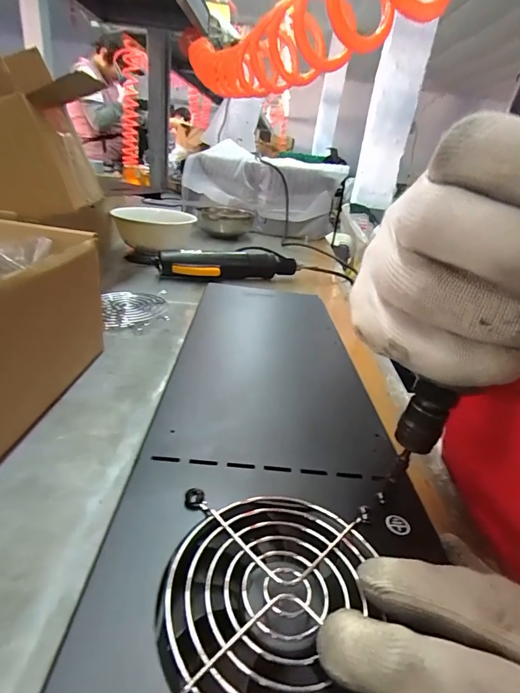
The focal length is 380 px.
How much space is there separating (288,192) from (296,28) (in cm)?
64.2

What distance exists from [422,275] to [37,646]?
19.6 centimetres

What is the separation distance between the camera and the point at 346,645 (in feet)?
0.389

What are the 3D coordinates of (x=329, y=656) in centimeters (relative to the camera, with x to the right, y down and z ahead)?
(2.2, 9.8, 12.0)

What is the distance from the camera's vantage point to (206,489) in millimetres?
186

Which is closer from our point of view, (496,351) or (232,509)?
(496,351)

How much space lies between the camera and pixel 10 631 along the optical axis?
0.148 metres

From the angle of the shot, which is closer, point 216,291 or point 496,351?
point 496,351

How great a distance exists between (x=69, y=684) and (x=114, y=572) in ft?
0.118

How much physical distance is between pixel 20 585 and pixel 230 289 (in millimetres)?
384

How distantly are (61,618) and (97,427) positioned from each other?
12.2cm

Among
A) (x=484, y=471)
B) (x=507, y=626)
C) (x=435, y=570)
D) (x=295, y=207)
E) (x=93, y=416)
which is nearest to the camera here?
(x=507, y=626)

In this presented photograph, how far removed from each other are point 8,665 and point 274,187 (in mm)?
905

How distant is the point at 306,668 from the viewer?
0.403 ft

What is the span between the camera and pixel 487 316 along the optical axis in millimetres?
121

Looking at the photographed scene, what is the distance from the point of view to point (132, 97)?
1.871m

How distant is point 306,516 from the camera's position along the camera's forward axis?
0.176 m

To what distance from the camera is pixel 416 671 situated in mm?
106

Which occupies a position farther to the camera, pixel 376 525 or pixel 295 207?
pixel 295 207

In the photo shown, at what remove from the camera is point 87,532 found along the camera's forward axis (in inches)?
7.39

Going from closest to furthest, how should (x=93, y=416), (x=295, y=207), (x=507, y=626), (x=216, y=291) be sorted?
1. (x=507, y=626)
2. (x=93, y=416)
3. (x=216, y=291)
4. (x=295, y=207)

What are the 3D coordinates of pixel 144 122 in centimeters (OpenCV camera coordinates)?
(-68.8, -134.3, 229.1)

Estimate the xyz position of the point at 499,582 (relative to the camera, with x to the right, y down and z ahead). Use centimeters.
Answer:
(8.1, 8.0, 13.0)
